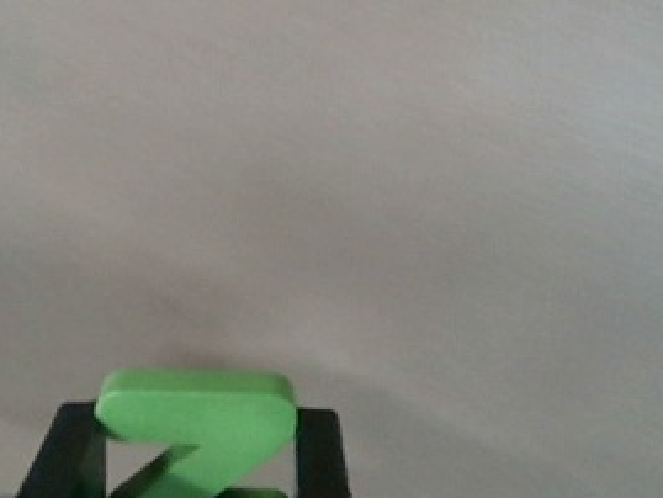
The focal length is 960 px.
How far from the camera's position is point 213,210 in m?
0.182

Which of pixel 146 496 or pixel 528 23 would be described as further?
pixel 528 23

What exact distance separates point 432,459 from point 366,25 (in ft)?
0.286

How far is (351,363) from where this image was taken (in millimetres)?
192

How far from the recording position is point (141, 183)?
0.179m

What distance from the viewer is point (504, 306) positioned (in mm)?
192

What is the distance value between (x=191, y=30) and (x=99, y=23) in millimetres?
17

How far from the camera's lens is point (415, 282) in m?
0.189

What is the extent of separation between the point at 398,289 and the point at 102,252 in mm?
58

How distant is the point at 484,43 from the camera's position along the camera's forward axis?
0.179 meters

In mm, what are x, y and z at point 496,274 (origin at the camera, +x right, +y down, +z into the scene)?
(32, 5, 190)

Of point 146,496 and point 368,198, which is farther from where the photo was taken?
point 368,198

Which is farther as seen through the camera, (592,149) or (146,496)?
(592,149)

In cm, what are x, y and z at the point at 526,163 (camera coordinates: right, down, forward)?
(3.7, -1.7, 18.5)

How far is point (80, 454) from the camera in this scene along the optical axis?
0.148 m

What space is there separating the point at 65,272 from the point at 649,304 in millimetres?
114

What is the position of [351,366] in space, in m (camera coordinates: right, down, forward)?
(0.003, 0.022, 0.192)

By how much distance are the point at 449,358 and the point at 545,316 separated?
0.067ft

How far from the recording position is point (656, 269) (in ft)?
0.634

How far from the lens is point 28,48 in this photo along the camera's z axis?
0.171 m

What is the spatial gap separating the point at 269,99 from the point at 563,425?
3.45 inches
